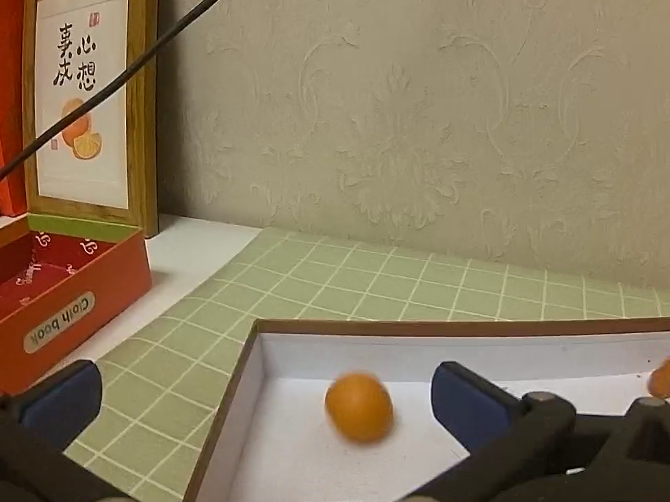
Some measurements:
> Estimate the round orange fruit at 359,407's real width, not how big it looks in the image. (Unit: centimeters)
Roughly 3.7 centimetres
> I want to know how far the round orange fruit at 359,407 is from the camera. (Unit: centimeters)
Roughly 27.1 centimetres
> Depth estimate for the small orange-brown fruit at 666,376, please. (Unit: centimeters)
Roughly 25.8 centimetres
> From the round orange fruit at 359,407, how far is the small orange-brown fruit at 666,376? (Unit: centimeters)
Roughly 21.6 centimetres
